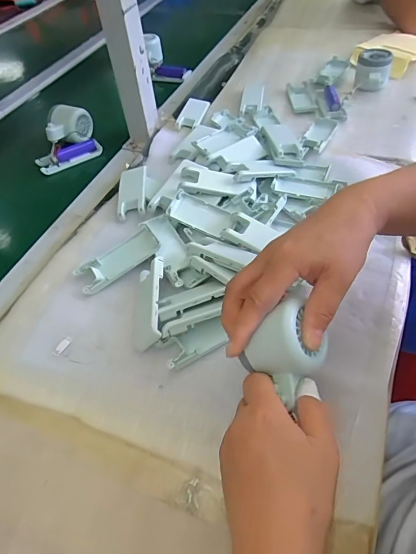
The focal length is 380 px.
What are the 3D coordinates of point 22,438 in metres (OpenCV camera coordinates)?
(-0.168, 0.146, 0.345)

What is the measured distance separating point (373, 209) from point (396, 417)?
34.5 cm

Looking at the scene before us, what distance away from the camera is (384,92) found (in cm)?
66.3

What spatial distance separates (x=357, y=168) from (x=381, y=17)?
1.930 ft

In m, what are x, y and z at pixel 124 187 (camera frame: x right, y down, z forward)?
(-0.117, -0.126, 0.535)

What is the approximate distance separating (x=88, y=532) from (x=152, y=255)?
271 millimetres

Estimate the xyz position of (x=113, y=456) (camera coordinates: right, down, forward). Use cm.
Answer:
(-8.3, 15.6, 33.1)

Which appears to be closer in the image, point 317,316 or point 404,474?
point 317,316

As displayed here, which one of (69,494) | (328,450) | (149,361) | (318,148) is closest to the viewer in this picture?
(328,450)

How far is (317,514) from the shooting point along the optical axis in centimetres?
21.9

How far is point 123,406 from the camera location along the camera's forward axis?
35.5cm

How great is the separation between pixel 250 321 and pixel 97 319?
0.20 m

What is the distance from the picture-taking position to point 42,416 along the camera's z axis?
1.167 feet

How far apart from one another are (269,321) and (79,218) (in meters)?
0.36

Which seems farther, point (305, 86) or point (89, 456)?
point (305, 86)

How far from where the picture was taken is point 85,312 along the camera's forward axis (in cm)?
41.6

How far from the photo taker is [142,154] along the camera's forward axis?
600 millimetres

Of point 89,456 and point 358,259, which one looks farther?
point 89,456

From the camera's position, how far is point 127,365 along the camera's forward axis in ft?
1.25

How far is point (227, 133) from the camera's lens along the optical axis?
1.877ft

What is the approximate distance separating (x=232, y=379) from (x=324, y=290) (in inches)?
5.48

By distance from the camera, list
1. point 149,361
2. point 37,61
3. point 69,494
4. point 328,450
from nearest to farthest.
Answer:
1. point 328,450
2. point 69,494
3. point 149,361
4. point 37,61

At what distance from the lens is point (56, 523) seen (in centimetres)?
30.2
